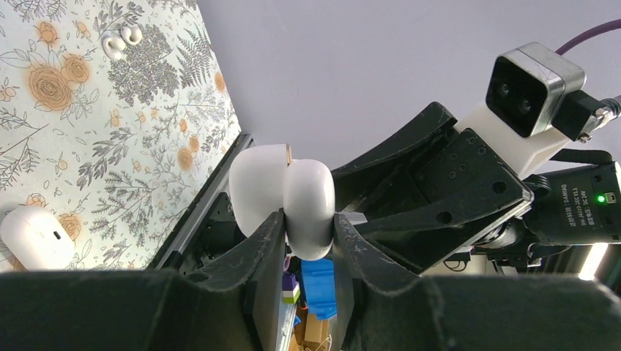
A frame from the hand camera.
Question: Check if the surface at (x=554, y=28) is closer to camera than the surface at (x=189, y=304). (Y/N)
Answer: N.

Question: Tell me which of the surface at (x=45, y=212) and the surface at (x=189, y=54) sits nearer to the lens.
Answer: The surface at (x=45, y=212).

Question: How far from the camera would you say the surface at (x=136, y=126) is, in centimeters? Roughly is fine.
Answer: Around 42 cm.

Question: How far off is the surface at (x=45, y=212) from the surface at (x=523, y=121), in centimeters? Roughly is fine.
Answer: Around 38 cm.

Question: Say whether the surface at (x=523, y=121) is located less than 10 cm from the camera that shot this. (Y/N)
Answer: N.

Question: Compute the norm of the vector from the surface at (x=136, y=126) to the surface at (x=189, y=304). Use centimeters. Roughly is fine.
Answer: Around 44 cm.

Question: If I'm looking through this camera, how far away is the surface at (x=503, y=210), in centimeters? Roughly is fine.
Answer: Around 17 cm.

